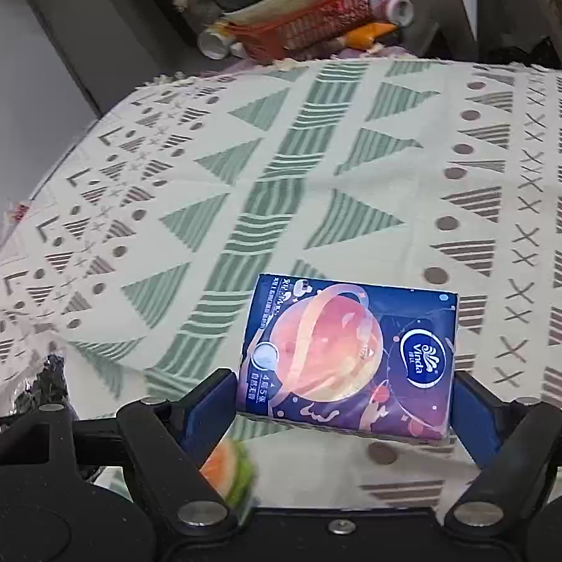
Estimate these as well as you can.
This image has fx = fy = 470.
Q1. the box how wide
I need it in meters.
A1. 0.061 metres

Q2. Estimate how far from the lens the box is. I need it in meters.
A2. 0.132 metres

